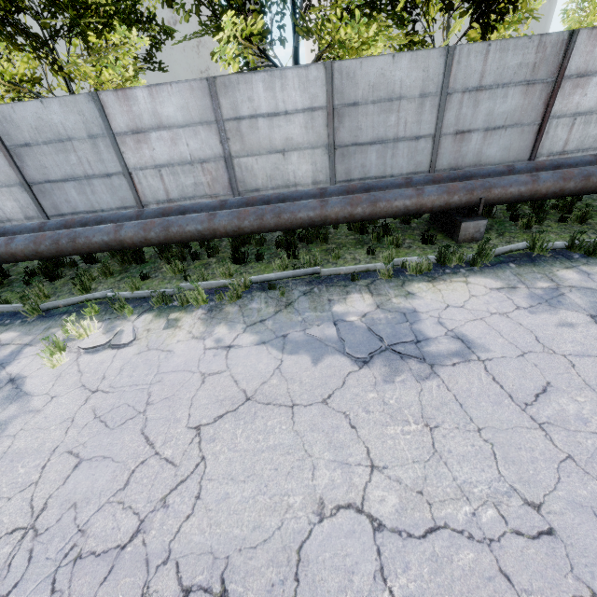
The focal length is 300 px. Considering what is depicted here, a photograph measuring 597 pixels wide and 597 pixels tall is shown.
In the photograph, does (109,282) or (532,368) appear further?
(109,282)

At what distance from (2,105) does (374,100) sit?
933 centimetres

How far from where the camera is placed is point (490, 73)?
742 centimetres

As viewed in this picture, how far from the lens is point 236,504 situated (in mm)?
2924

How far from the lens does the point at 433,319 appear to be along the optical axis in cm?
482

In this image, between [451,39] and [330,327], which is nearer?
[330,327]

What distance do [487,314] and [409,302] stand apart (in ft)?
3.86

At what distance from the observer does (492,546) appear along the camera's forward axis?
2469 millimetres

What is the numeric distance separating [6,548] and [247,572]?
2.37 metres

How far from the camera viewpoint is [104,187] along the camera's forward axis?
862 centimetres

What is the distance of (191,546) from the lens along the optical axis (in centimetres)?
268

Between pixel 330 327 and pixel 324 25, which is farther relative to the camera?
pixel 324 25

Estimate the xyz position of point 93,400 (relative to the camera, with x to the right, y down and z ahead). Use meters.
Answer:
(-2.87, 1.43, 4.18)

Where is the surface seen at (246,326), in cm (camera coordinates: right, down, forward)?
(-90, 48, 518)

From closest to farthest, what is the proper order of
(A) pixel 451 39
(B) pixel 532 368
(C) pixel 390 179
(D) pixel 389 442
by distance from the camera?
(D) pixel 389 442
(B) pixel 532 368
(C) pixel 390 179
(A) pixel 451 39

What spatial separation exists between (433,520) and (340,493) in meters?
0.84

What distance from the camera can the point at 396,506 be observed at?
276 cm

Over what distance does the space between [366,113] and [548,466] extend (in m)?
8.15

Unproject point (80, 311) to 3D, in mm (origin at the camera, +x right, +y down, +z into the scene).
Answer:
(-4498, 260, 6164)

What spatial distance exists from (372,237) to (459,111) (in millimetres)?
4218

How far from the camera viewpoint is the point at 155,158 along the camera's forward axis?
8258mm

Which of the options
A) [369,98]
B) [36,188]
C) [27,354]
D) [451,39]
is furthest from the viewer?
[451,39]

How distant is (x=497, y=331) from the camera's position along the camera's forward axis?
4449 millimetres
